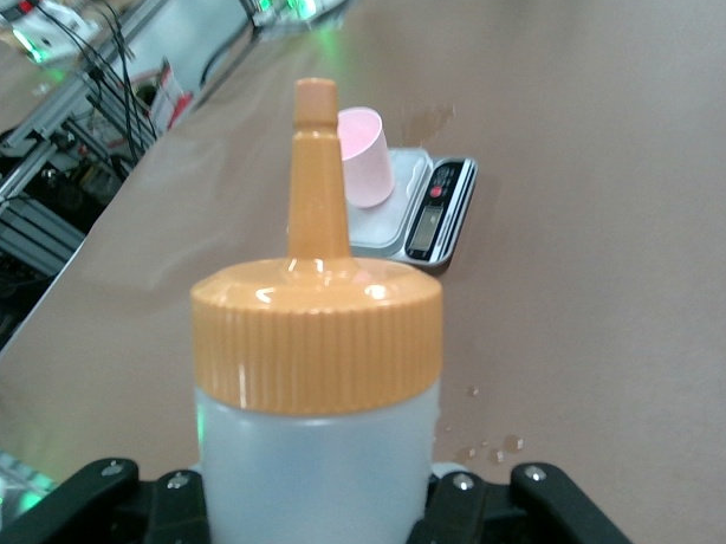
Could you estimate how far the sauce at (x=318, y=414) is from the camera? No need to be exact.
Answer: Its depth is about 7 centimeters.
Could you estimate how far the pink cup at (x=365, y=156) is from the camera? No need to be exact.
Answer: Its depth is about 44 centimeters.
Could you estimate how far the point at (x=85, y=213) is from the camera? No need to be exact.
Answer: Its depth is about 142 centimeters.
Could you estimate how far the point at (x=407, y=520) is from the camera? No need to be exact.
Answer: Its depth is about 9 centimeters.
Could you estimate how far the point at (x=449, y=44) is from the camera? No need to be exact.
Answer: Its depth is about 69 centimeters.
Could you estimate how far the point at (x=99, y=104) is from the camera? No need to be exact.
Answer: Its depth is about 136 centimeters.
